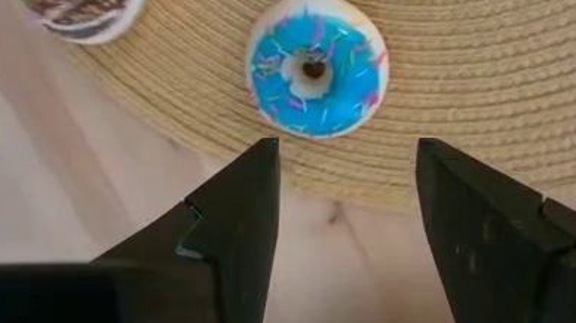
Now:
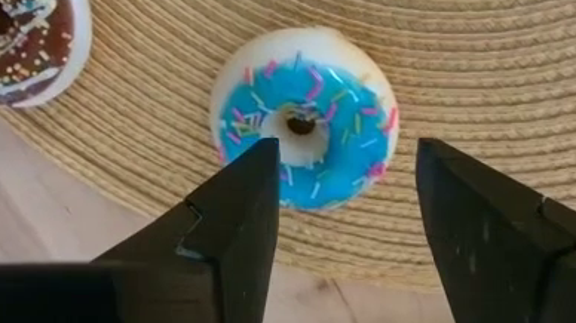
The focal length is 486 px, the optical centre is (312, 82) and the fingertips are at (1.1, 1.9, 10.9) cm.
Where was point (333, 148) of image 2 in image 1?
[335, 80]
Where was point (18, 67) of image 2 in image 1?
[92, 8]
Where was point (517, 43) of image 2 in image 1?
out of view
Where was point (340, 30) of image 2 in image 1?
out of view
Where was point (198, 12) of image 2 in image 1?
out of view
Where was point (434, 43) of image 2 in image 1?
out of view
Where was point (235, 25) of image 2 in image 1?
out of view
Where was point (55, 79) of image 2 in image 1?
[118, 18]
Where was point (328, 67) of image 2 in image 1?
[328, 17]
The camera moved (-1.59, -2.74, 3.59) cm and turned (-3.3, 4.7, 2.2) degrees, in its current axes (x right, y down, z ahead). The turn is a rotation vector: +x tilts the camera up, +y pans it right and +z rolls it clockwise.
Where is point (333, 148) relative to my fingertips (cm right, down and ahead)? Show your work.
Match in image 1: (335, 80)
Lens distortion: small
Without the rotation = (335, 80) rotated by (3.3, -4.7, -2.2) degrees = (294, 52)
Disparity in y = 52 - 148 = -96 px
Pixels from centre = 52 - 82 = -30 px
Depth = (focal length * move down - pixels from centre * move ahead) / disparity = (486 * (-2.74) - (-30) * 3.59) / (-96) = (-1331.64 - (-107.7)) / (-96) = -1223.94 / (-96) = 12.7 cm
Right of the camera = (x - centre x) * depth / focal length = (333 - 312) * 12.7 / 486 = 0.5 cm
Down from the camera = (y - centre y) * depth / focal length = (148 - 82) * 12.7 / 486 = 1.7 cm
From the fingertips = (right, down, depth) - fingertips = (0.5, 1.7, 12.7) - (1.1, 1.9, 10.9) = (-0.6, -0.2, 1.8) cm
Between the fingers? no
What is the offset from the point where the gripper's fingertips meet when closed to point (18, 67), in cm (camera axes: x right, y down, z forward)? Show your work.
Match in image 1: (92, 8)
Lens distortion: small
Without the rotation = (92, 8) rotated by (3.3, -4.7, -2.2) degrees = (36, -15)
Disparity in y = -15 - 67 = -82 px
Pixels from centre = -15 - 82 = -97 px
Depth = (focal length * move down - pixels from centre * move ahead) / disparity = (486 * (-2.74) - (-97) * 3.59) / (-82) = (-1331.64 - (-348.23)) / (-82) = -983.41 / (-82) = 12.0 cm
Right of the camera = (x - centre x) * depth / focal length = (18 - 312) * 12.0 / 486 = -7.3 cm
Down from the camera = (y - centre y) * depth / focal length = (67 - 82) * 12.0 / 486 = -0.4 cm
From the fingertips = (right, down, depth) - fingertips = (-7.3, -0.4, 12.0) - (1.1, 1.9, 10.9) = (-8.4, -2.3, 1.1) cm
Between the fingers? no
